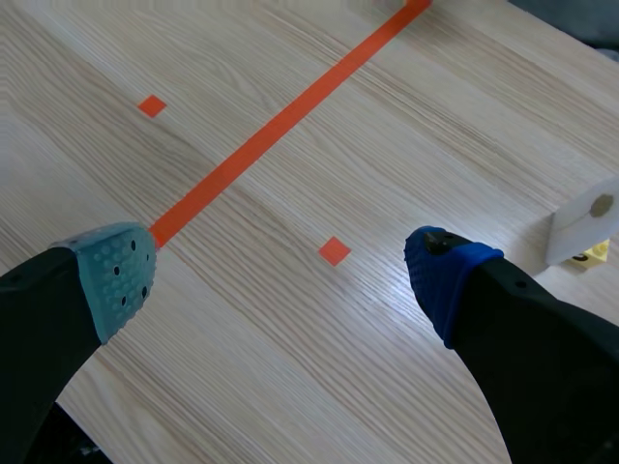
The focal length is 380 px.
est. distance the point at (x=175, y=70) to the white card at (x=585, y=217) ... 389 millimeters
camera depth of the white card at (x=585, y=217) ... 291 millimeters
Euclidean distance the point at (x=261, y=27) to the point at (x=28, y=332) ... 410 millimeters
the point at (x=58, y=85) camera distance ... 352 millimeters
